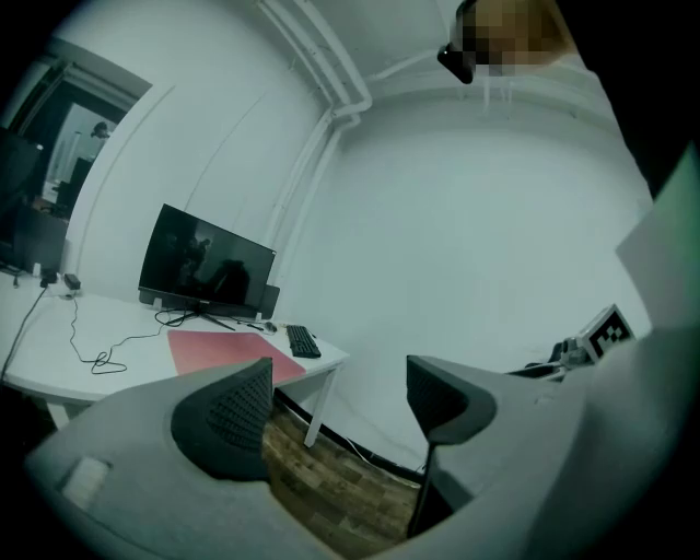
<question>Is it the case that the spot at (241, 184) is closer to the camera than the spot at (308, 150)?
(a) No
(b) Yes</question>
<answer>b</answer>
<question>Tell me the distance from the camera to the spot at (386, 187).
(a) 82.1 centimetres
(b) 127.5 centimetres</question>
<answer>b</answer>
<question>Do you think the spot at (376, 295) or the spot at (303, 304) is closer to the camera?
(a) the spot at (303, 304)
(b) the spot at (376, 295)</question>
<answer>b</answer>
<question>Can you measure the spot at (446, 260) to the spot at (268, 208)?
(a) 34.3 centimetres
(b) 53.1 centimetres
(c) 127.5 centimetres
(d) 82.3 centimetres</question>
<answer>c</answer>
